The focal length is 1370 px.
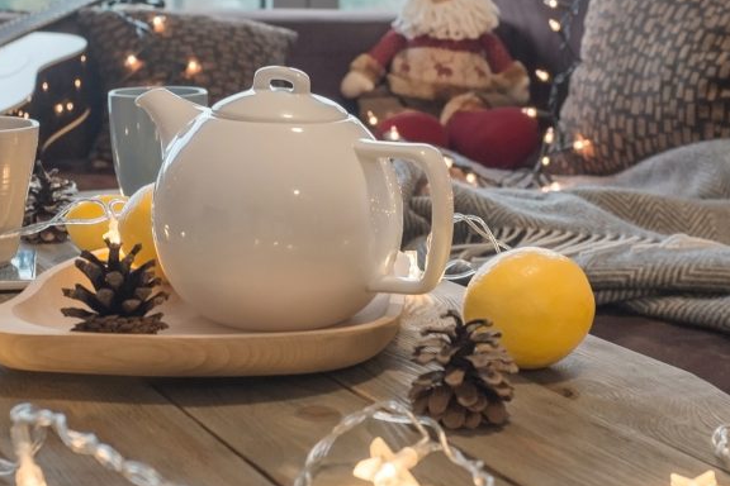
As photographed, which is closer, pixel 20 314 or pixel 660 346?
pixel 20 314

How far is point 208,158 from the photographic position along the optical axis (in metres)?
0.76

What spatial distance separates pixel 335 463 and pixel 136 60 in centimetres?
159

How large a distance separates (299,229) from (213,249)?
51 mm

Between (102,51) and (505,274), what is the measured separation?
1.49 meters

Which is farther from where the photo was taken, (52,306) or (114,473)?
(52,306)

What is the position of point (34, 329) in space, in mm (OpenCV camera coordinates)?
(-188, 49, 781)

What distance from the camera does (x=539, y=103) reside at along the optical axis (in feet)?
8.05

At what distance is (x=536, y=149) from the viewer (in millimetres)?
2289

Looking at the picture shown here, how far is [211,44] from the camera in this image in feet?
7.24

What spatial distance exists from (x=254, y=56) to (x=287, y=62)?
17 cm

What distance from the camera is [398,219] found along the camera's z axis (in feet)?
2.66

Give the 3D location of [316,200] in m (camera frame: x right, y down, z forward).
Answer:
(-0.03, -0.02, 0.75)

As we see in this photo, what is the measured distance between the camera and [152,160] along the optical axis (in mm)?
1195

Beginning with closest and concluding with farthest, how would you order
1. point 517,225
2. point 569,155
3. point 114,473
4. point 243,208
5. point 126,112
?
1. point 114,473
2. point 243,208
3. point 126,112
4. point 517,225
5. point 569,155

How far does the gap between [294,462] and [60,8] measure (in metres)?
1.73

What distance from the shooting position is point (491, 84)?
2.44 metres

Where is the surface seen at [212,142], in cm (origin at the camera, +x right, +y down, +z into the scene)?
(-9, -6, 77)

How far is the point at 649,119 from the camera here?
6.44 feet

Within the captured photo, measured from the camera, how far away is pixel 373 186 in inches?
30.7

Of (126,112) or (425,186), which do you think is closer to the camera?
(126,112)

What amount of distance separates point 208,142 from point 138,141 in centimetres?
44

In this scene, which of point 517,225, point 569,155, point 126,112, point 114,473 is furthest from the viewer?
point 569,155
